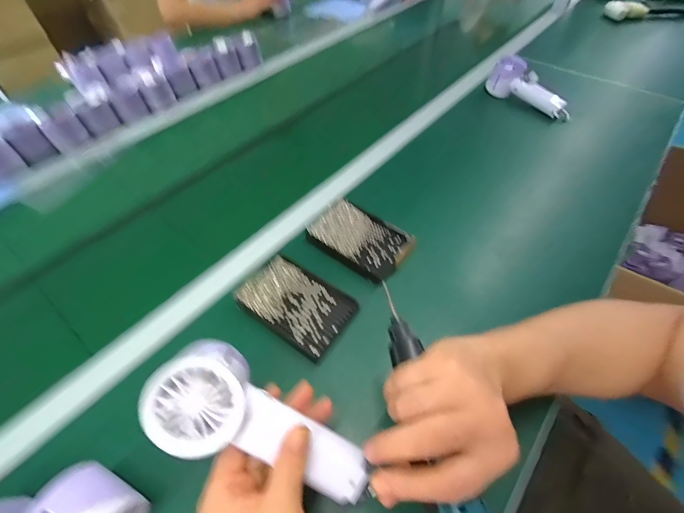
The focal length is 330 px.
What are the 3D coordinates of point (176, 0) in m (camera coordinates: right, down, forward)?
(-0.568, -0.879, 1.129)

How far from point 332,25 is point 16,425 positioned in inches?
52.86

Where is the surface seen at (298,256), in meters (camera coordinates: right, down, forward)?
(-0.060, 0.000, 0.456)

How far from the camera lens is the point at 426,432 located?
216 mm

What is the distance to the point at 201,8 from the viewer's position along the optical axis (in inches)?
45.70

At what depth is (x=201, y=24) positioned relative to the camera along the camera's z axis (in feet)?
4.029

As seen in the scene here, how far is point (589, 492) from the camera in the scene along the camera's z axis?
1.333 ft

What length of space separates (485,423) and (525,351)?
0.343ft

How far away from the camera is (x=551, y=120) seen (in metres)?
0.698

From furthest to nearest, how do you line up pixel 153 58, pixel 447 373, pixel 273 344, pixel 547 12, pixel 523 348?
pixel 547 12, pixel 153 58, pixel 273 344, pixel 523 348, pixel 447 373

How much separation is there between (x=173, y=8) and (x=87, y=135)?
782mm

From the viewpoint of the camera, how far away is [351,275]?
46.2 centimetres

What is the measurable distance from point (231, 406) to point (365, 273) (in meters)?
0.267

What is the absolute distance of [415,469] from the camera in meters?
0.216

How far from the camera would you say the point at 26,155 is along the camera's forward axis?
62.5cm

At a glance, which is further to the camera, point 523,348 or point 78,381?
point 78,381

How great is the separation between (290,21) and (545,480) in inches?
56.93

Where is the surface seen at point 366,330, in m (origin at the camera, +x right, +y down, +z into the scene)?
(0.030, 0.090, 0.399)

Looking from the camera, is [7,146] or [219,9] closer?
[7,146]

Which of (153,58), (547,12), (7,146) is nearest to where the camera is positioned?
(7,146)

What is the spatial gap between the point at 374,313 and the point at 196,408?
0.236 metres

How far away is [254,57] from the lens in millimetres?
848

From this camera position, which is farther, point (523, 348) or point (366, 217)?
point (366, 217)
